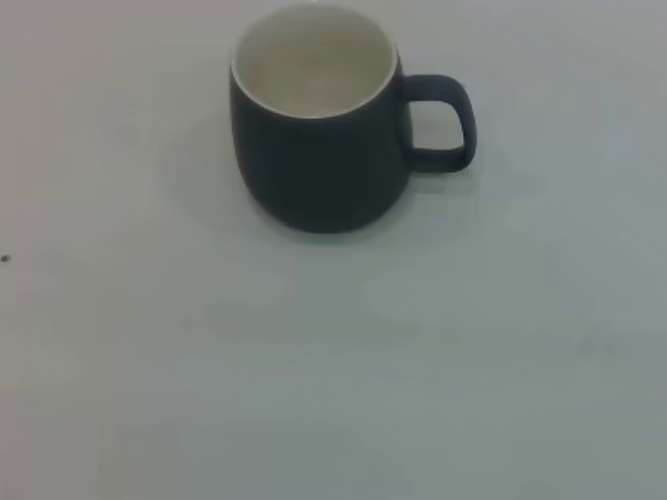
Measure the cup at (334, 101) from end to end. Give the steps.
Real size ≈ 10.7 cm
Edges: (281, 9), (393, 202)
Size in pixels = √((393 − 281)² + (202 − 9)²) = 223 px
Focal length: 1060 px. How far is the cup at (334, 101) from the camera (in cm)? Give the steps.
Depth = focal length × real size ÷ size in pixels = 1060 × 10.7 ÷ 223 = 50.9 cm
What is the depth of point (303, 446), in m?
0.503
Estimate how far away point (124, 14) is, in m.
0.630
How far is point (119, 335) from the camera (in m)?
0.529
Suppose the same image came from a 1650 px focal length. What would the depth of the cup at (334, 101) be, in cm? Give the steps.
Depth = focal length × real size ÷ size in pixels = 1650 × 10.7 ÷ 223 = 79.2 cm
